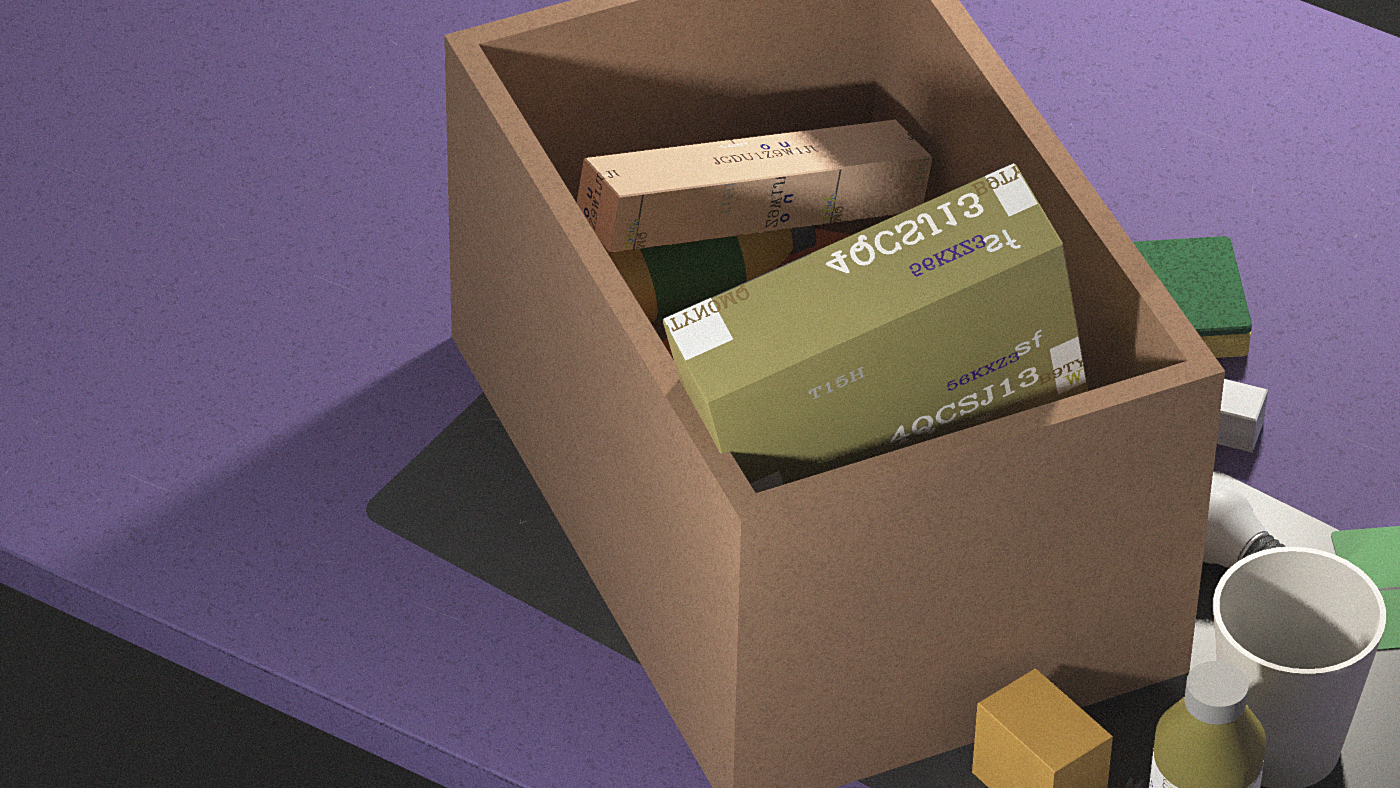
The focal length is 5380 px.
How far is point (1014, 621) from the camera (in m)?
2.704
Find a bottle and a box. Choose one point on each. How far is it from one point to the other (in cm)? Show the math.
Bottle: pixel (1209, 734), depth ≈ 261.8 cm
Box: pixel (752, 185), depth ≈ 282.0 cm
Offset across the image ≈ 35.2 cm
Depth offset = 282.0 - 261.8 = 20.2 cm
Total distance = √(offset across the image² + depth offset²) = √(35.2² + 20.2²) = 40.6 cm
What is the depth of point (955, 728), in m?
2.744
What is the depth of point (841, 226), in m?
3.014
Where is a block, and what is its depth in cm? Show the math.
Location: (1038, 739)
Opposite edges: (976, 728), (1103, 728)
Size in pixels = 1103 - 976 = 127 px
Physical size ≈ 6.5 cm
Distance = focal length × physical size / size in pixels = 5380 × 6.5 / 127 = 275.4 cm
